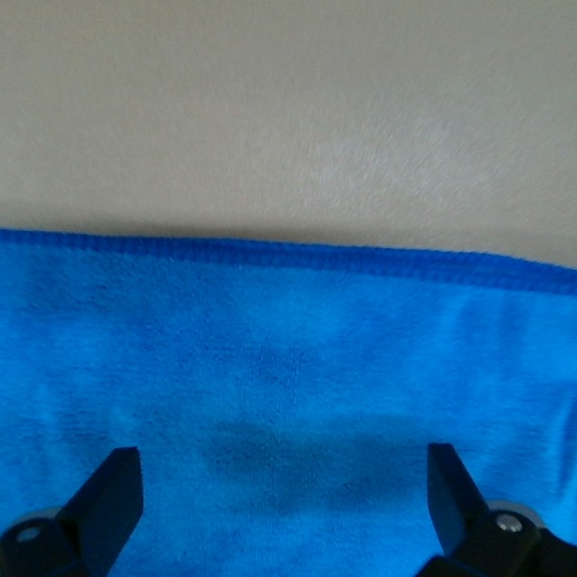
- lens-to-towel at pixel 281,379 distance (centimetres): 16.3
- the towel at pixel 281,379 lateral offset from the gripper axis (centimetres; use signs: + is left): +0.1
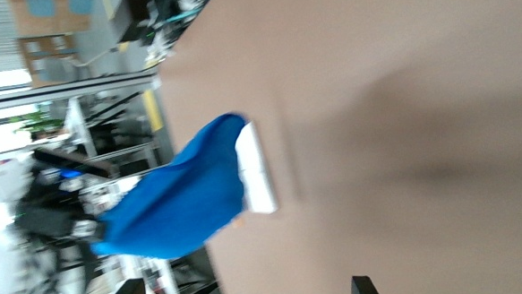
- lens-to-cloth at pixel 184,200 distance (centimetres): 43.0
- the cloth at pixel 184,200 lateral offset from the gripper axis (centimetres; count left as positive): +9.4
